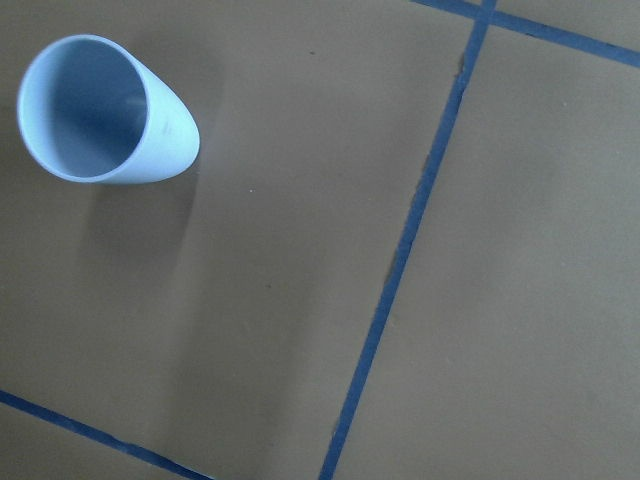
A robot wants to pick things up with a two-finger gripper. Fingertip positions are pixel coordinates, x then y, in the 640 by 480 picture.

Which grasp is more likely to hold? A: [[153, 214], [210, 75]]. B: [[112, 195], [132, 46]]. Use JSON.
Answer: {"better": "B", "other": "slips"}

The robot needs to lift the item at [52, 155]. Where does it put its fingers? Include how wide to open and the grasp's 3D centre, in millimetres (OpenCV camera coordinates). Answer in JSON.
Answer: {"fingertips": [[88, 189], [135, 48]], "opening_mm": 90, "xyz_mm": [-127, -72, 280]}

